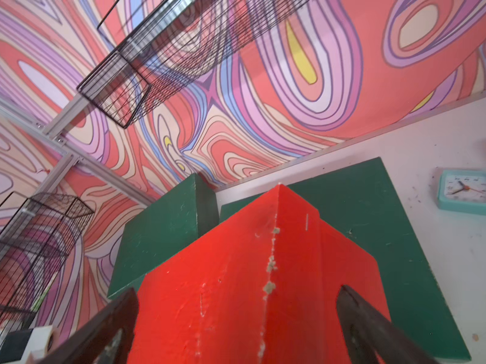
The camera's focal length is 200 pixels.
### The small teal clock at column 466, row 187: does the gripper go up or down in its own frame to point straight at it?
Down

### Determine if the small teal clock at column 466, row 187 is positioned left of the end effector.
No

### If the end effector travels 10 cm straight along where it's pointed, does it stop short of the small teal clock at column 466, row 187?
Yes

